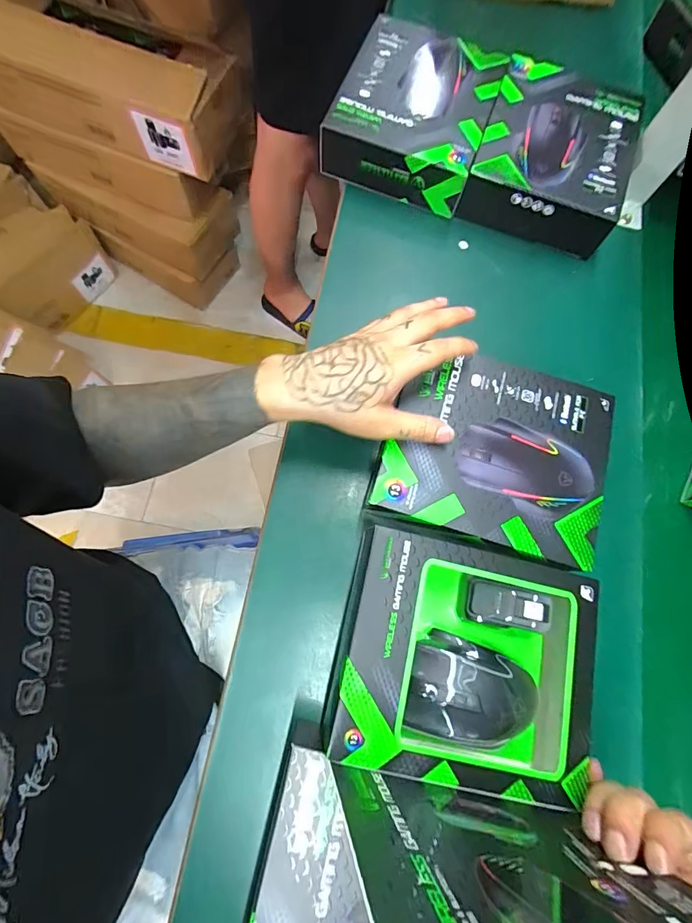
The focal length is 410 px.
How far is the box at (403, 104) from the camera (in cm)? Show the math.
Edges: (435, 29), (376, 193)
Physical size: about 19.2 cm
Size in pixels = sqrt((435 - 376)^2 + (193 - 29)^2) = 174 px
Depth = focal length * physical size / size in pixels = 410 * 19.2 / 174 = 45.2 cm
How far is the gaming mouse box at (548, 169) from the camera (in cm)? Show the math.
Edges: (582, 77), (525, 241)
Physical size: about 18.9 cm
Size in pixels = sqrt((582 - 525)^2 + (241 - 77)^2) = 174 px
Depth = focal length * physical size / size in pixels = 410 * 18.9 / 174 = 44.5 cm
